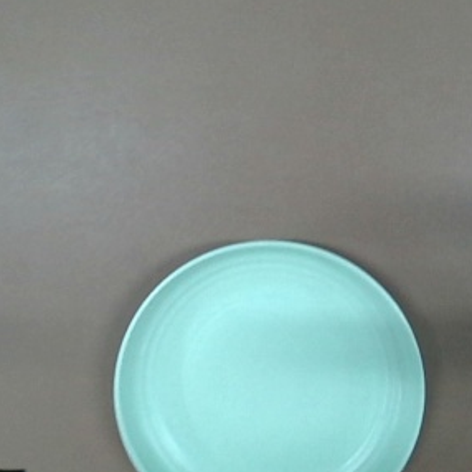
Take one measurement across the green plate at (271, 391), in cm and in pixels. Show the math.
True size: about 19.8 cm
Edge pixels: (116, 391), (423, 391)
Apparent size = 423 - 116 = 307 px
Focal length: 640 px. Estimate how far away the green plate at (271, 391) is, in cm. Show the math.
Depth = focal length * true size / apparent size = 640 * 19.8 / 307 = 41.3 cm
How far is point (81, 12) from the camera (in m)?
0.411
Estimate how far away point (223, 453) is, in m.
0.438
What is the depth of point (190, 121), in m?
0.418
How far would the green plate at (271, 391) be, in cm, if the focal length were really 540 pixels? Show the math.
Depth = focal length * true size / apparent size = 540 * 19.8 / 307 = 34.8 cm
